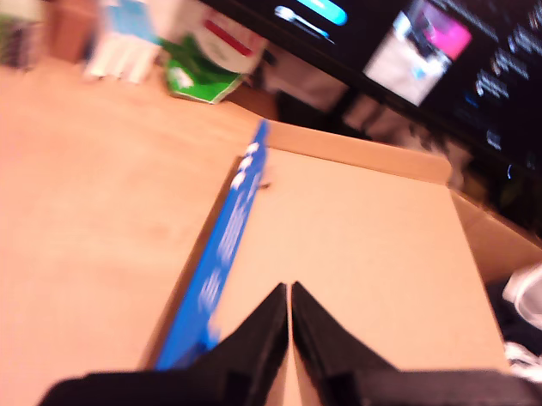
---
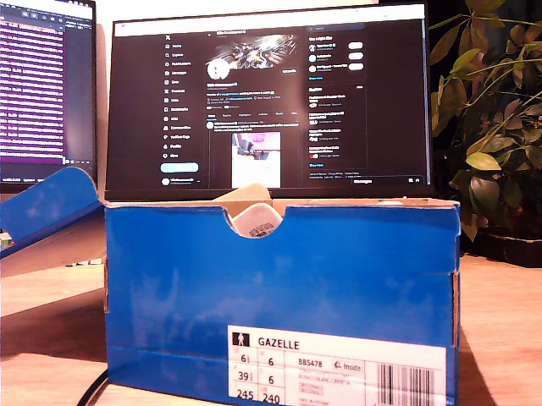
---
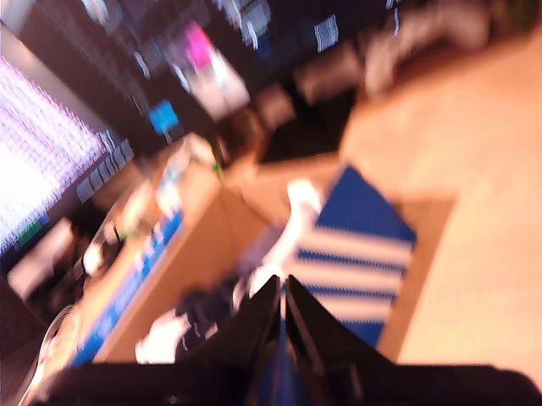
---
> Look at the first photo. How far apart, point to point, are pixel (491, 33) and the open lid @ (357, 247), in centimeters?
The actual distance between pixel (491, 33) and the open lid @ (357, 247) is close to 29.9 cm.
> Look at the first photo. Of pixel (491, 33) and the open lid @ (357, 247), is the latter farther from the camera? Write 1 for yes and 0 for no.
0
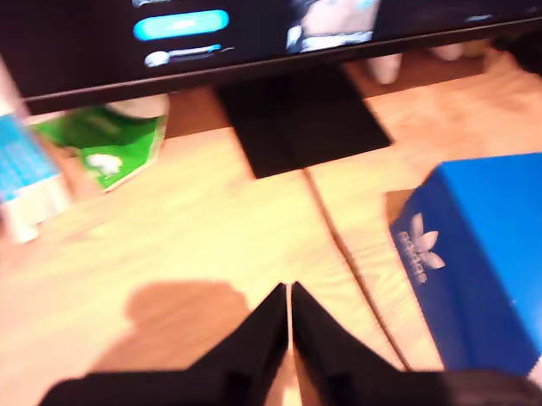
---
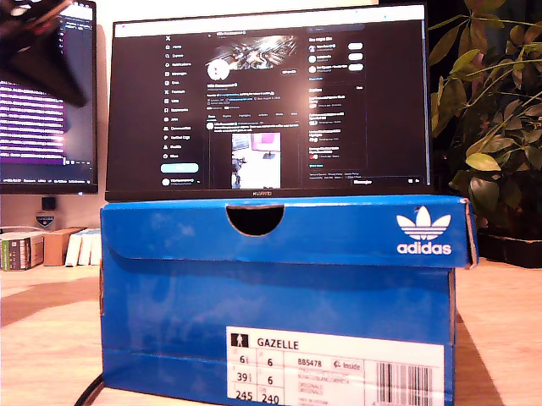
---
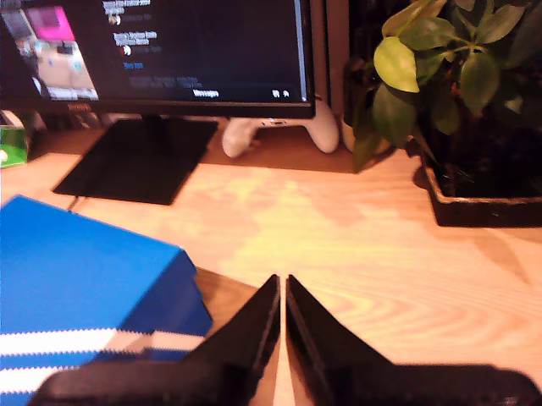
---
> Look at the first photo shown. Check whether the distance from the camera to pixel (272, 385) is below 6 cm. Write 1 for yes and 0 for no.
0
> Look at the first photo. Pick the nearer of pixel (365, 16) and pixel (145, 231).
Depth-wise, of pixel (365, 16) and pixel (145, 231), the nearer is pixel (145, 231).
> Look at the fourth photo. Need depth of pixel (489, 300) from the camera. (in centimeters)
Measured from the camera, pixel (489, 300) is 27.2 cm away.
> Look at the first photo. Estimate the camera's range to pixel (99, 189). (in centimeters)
Pixel (99, 189) sits 31.8 cm from the camera.
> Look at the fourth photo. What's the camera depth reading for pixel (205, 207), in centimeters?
Looking through the camera, pixel (205, 207) is about 40.5 cm away.
